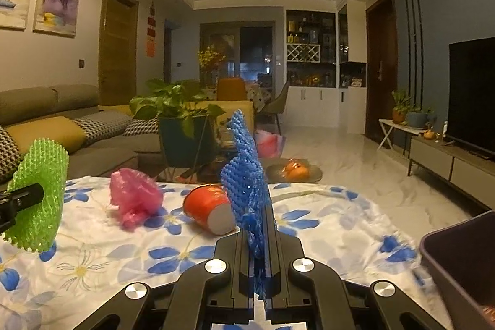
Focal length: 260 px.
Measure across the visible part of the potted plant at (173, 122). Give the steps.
Actual size ≈ 22.7 cm
Endpoints: (166, 160), (182, 84)
Apparent size = √((182 - 166)² + (160 - 84)²) = 78 px
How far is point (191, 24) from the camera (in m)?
4.767
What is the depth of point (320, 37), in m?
4.678
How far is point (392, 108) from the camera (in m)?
3.330
